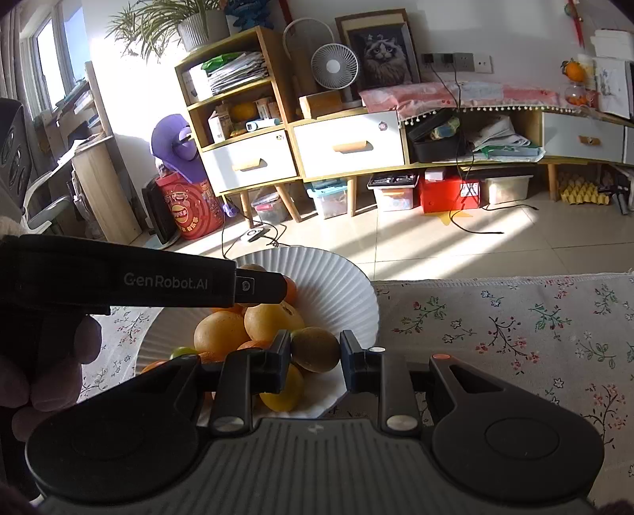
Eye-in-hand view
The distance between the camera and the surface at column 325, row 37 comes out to 880 millimeters.
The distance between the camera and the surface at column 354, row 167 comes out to 980 millimeters.
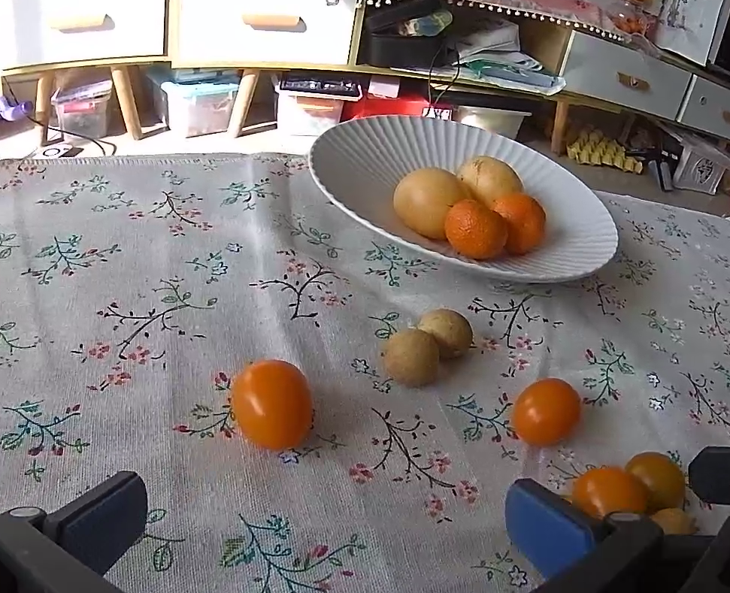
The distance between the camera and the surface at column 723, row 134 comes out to 1495 millimeters.
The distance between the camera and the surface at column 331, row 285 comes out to 292 millimeters.
